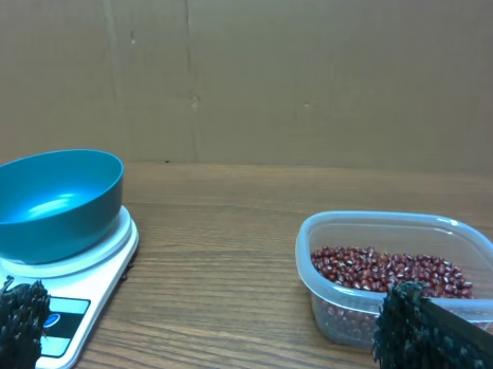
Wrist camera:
how far till the fingertips are even with the white scale near <79, 279>
A. 19.5 cm
B. 28.3 cm
A
Give the horizontal offset in the image from the fingertips to the white scale near <79, 279>.
A. right: 13.8 cm
B. left: 13.8 cm
B
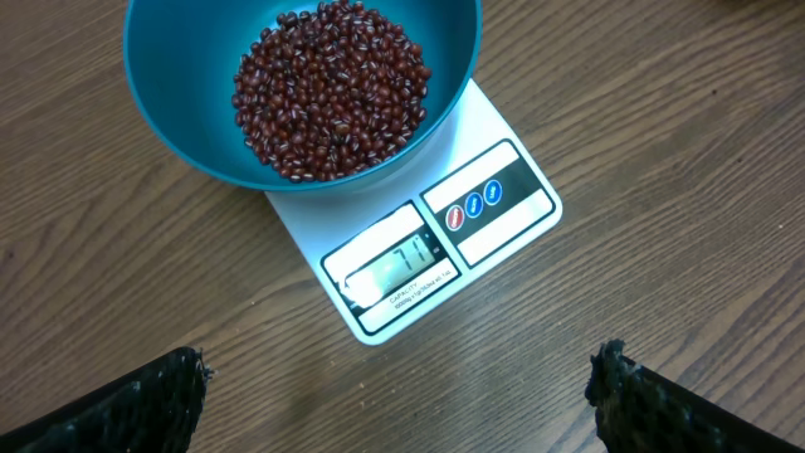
how far till the fingertips are even with the scale near <404, 239>
A. 15.0 cm
B. 8.7 cm
A
Give the horizontal offset in the image from the fingertips to the blue bowl near <189, 38>.
A. left: 11.7 cm
B. right: 11.7 cm
A
